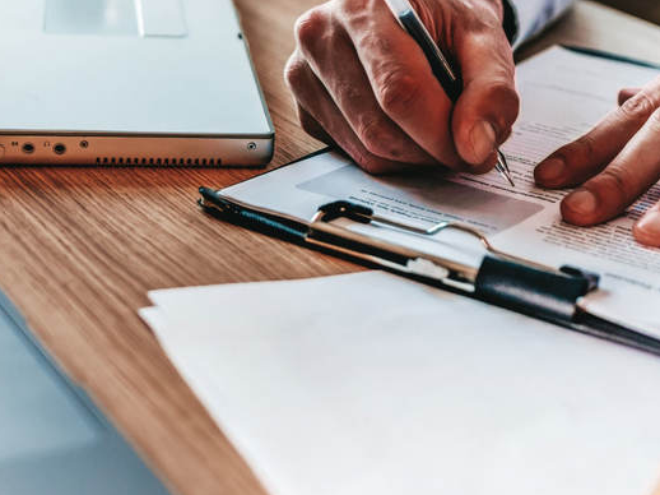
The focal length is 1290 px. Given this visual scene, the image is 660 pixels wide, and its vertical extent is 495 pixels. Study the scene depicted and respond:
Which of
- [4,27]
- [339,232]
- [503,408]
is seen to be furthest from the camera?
[4,27]

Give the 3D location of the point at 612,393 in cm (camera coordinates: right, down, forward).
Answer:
(11, 6, 50)

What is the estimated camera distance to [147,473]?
0.44 m

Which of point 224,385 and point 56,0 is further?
point 56,0

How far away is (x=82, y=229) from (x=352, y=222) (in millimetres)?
133

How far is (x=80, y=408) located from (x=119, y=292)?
0.11m

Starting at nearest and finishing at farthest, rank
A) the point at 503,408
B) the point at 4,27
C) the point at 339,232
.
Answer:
the point at 503,408 → the point at 339,232 → the point at 4,27

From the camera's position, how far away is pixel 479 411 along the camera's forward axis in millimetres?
485

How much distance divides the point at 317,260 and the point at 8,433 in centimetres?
20

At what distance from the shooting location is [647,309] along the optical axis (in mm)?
545

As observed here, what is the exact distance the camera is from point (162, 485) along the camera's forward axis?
0.43 meters

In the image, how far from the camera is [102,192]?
2.22 ft

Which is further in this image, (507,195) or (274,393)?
(507,195)

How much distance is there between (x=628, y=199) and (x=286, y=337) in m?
0.20

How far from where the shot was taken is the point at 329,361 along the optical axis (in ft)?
1.70

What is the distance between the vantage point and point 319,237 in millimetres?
623

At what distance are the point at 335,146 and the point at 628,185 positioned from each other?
0.17 m

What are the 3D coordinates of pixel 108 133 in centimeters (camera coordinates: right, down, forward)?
(-12, -6, 69)

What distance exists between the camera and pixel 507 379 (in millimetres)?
508

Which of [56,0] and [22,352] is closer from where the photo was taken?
[22,352]

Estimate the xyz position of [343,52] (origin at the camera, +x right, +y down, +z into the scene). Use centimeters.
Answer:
(1, -11, 70)

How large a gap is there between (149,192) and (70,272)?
0.10m

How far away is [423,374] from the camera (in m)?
0.51
